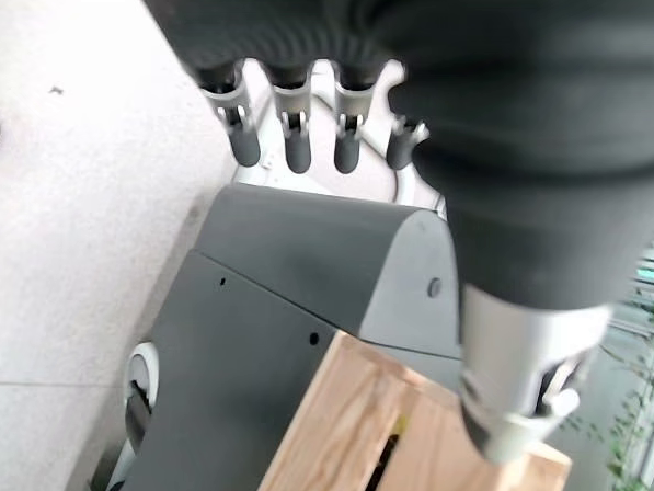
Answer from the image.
the surface at (125,125) distance from the surface at (376,80) (cm): 48.6
the surface at (376,80) distance to camera (cm): 13.7
distance the surface at (110,369) to the surface at (502,480) (cm): 55.2
camera depth of the surface at (57,380) (cm): 47.6
